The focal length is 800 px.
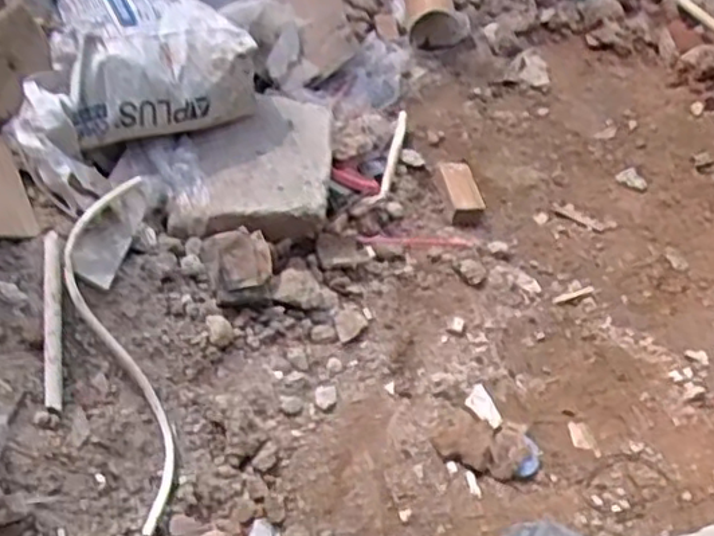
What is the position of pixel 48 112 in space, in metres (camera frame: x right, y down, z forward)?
(-0.329, -0.166, 0.836)

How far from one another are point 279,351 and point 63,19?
1.599ft

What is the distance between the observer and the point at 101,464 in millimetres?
792

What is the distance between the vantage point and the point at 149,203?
0.944 m

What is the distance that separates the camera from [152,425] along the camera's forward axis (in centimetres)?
84.6

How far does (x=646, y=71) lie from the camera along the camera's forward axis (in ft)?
5.059

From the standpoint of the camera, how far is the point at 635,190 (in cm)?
137.6

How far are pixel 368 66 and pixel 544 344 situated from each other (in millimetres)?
594

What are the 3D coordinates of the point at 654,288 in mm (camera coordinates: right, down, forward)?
(448, 30, 1219)

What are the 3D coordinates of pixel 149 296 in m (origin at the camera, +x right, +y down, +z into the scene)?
(-0.235, 0.032, 0.894)

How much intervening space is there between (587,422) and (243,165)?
21.43 inches

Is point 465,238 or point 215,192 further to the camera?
point 465,238

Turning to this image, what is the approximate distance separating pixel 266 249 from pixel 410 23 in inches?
27.14

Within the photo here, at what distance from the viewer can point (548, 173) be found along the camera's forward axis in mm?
1355

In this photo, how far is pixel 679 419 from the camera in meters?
1.036

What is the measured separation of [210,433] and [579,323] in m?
0.553

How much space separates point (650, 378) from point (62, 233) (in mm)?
769

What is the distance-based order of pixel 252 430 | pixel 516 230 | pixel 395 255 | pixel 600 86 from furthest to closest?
pixel 600 86 → pixel 516 230 → pixel 395 255 → pixel 252 430

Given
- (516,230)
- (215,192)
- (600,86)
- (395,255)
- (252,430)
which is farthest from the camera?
(600,86)

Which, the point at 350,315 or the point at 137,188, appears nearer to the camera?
the point at 137,188

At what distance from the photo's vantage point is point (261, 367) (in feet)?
3.099

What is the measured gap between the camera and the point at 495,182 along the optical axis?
1312 millimetres

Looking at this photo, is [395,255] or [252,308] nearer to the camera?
[252,308]
